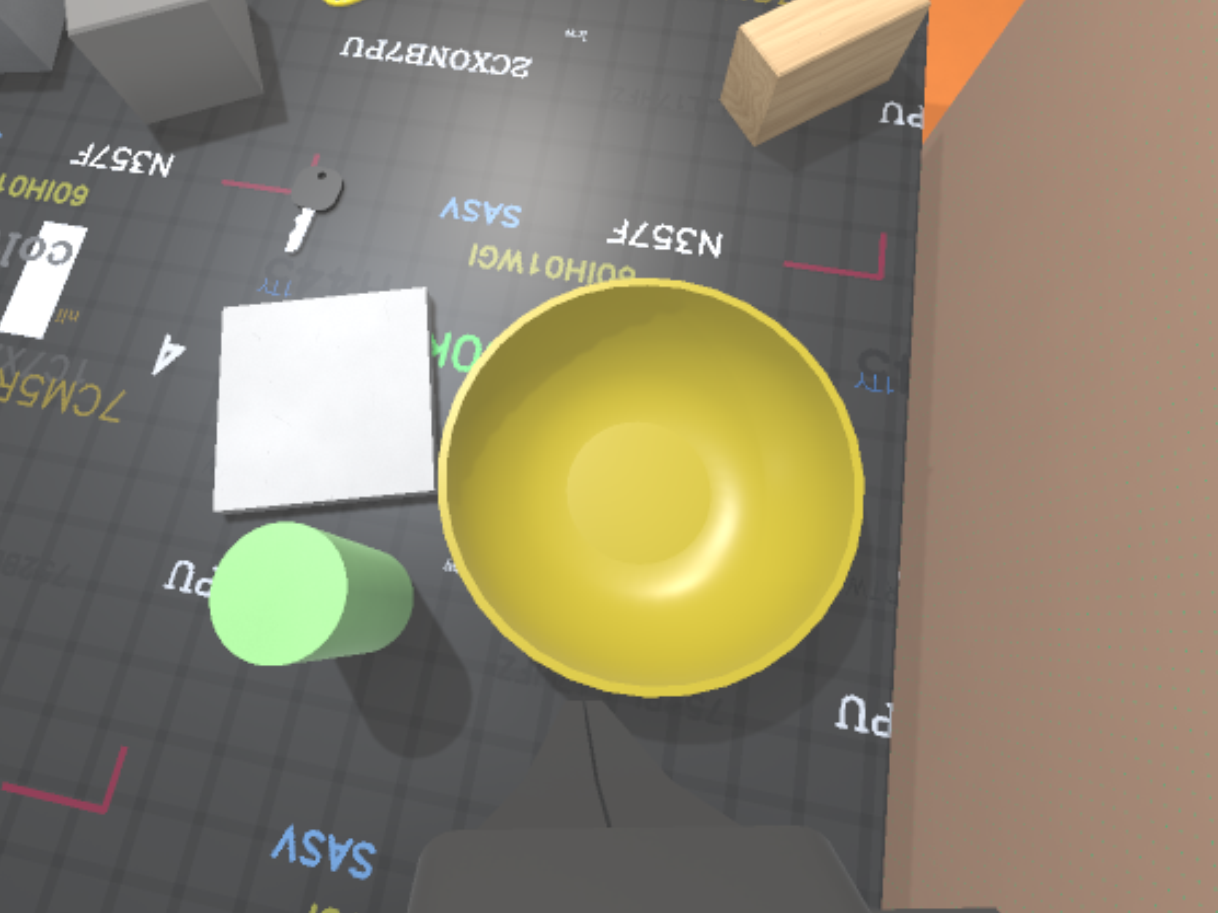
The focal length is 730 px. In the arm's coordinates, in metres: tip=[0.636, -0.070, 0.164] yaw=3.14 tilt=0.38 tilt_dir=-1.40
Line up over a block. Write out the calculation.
Block: at (822, 49)
Spot straight below the gripper: (583, 674)
Error right in the image ≈ 0.101 m
Error up in the image ≈ 0.235 m
Image right, in the arm's axes = (cos(yaw), sin(yaw)) = (cos(3.14), sin(3.14)) = (-1.000, 0.002)
Image up, in the arm's axes = (-sin(yaw), cos(yaw)) = (-0.002, -1.000)
Move = error right × image right + error up × image up = 0.101 × (-1.000, 0.002) + 0.235 × (-0.002, -1.000) = (-0.101, -0.235) m
Goal = tip + move = (0.636, -0.070) + (-0.101, -0.235) = (0.535, -0.305) m
Distance to move = √((-0.101)² + (-0.235)²) = 0.256 m
Lined up before moving (within 0.02 m)? 0.256 ≥ 0.02, so no
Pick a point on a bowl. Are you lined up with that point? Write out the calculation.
Bowl: at (651, 487)
Spot straight below the gripper: (583, 674)
Error right in the image ≈ 0.028 m
Error up in the image ≈ 0.068 m
Image right, in the arm's axes = (cos(yaw), sin(yaw)) = (cos(3.14), sin(3.14)) = (-1.000, 0.002)
Image up, in the arm's axes = (-sin(yaw), cos(yaw)) = (-0.002, -1.000)
Move = error right × image right + error up × image up = 0.028 × (-1.000, 0.002) + 0.068 × (-0.002, -1.000) = (-0.028, -0.068) m
Goal = tip + move = (0.636, -0.070) + (-0.028, -0.068) = (0.608, -0.138) m
Distance to move = √((-0.028)² + (-0.068)²) = 0.074 m
Lined up (within 0.02 m)? 0.074 ≥ 0.02, so no
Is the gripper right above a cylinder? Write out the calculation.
Cylinder: at (307, 596)
Spot straight below the gripper: (583, 674)
Error right in the image ≈ -0.076 m
Error up in the image ≈ 0.026 m
Image right, in the arm's axes = (cos(yaw), sin(yaw)) = (cos(3.14), sin(3.14)) = (-1.000, 0.002)
Image up, in the arm's axes = (-sin(yaw), cos(yaw)) = (-0.002, -1.000)
Move = error right × image right + error up × image up = -0.076 × (-1.000, 0.002) + 0.026 × (-0.002, -1.000) = (0.076, -0.026) m
Goal = tip + move = (0.636, -0.070) + (0.076, -0.026) = (0.712, -0.096) m
Distance to move = √(0.076² + (-0.026)²) = 0.080 m
Lined up (within 0.02 m)? 0.080 ≥ 0.02, so no
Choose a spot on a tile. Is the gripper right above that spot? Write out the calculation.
Tile: at (325, 401)
Spot straight below the gripper: (583, 674)
Error right in the image ≈ -0.102 m
Error up in the image ≈ 0.105 m
Image right, in the arm's axes = (cos(yaw), sin(yaw)) = (cos(3.14), sin(3.14)) = (-1.000, 0.002)
Image up, in the arm's axes = (-sin(yaw), cos(yaw)) = (-0.002, -1.000)
Move = error right × image right + error up × image up = -0.102 × (-1.000, 0.002) + 0.105 × (-0.002, -1.000) = (0.102, -0.105) m
Goal = tip + move = (0.636, -0.070) + (0.102, -0.105) = (0.738, -0.175) m
Distance to move = √(0.102² + (-0.105)²) = 0.146 m
Lined up (within 0.02 m)? 0.146 ≥ 0.02, so no
